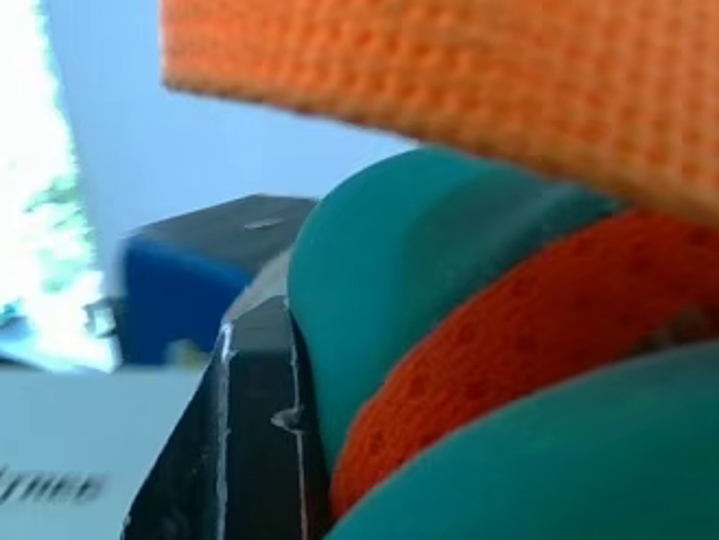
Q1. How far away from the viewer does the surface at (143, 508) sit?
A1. Roughly 6.9 cm

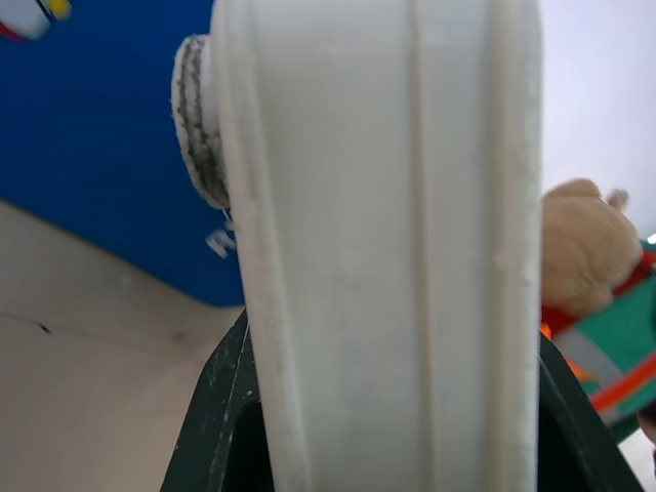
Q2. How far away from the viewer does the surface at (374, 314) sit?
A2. Roughly 5.7 cm

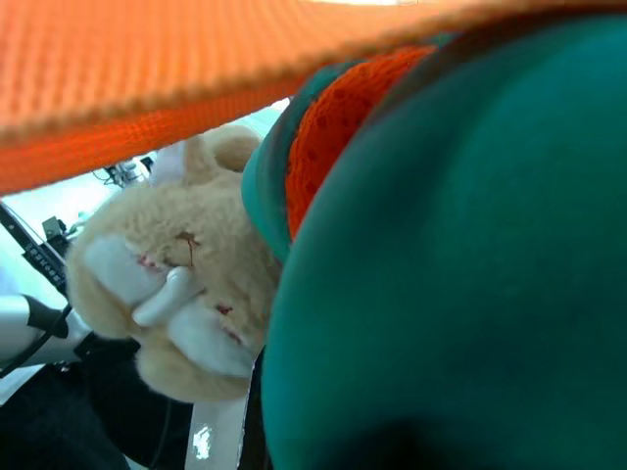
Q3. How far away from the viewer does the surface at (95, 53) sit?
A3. Roughly 7.3 cm

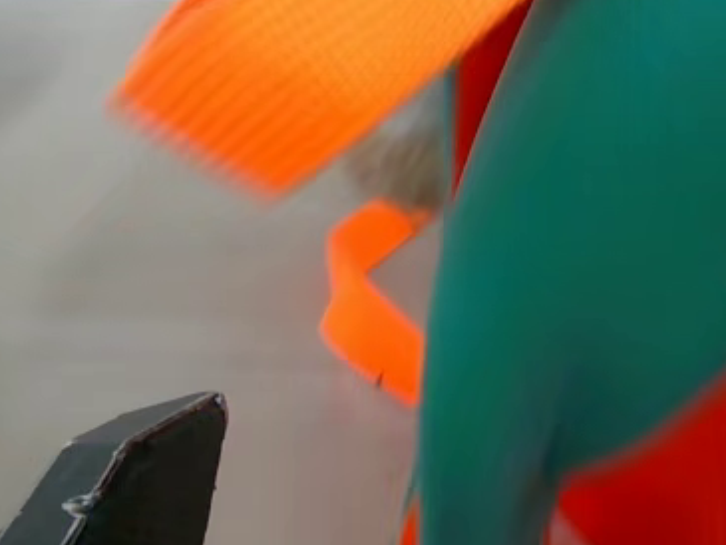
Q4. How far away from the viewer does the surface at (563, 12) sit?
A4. Roughly 7.1 cm

